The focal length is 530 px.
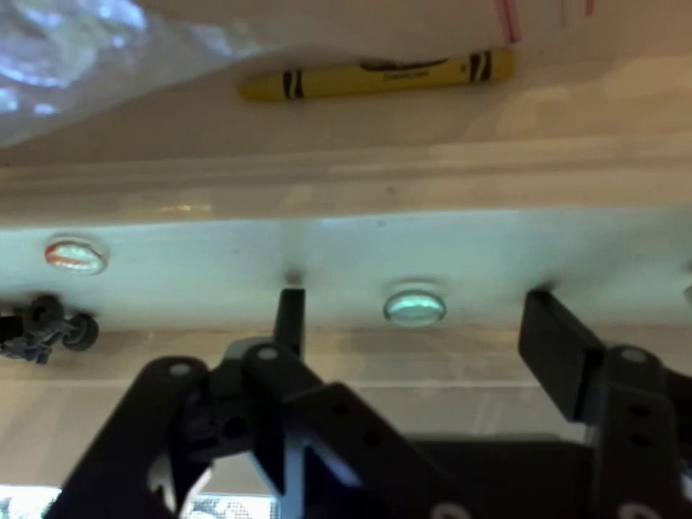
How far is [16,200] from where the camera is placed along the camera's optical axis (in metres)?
0.14

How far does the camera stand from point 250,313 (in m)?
0.18

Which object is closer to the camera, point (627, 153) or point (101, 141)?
point (627, 153)

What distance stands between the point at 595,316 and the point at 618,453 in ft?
0.34

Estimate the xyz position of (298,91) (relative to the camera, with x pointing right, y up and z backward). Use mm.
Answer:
(-16, 56, -176)

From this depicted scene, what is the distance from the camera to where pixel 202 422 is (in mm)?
109

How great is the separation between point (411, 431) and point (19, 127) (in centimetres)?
14.7

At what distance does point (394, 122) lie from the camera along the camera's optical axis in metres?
0.17

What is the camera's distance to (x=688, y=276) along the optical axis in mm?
150

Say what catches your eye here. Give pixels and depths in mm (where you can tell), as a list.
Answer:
- small dark wheeled toy [30,328]: 167 mm
- clear plastic bag [30,65]
- yellow crayon [377,78]: 172 mm
- pale windowsill [197,256]: 142 mm

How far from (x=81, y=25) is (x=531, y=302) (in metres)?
0.13

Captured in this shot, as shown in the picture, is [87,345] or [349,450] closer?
[349,450]

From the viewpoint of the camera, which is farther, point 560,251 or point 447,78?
point 447,78

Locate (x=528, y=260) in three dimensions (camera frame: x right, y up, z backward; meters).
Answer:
(0.048, 0.000, -0.143)

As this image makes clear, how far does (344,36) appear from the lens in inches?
6.50

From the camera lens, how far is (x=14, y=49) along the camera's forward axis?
0.244 feet

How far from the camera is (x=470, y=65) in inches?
6.65

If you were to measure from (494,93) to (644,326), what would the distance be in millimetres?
94
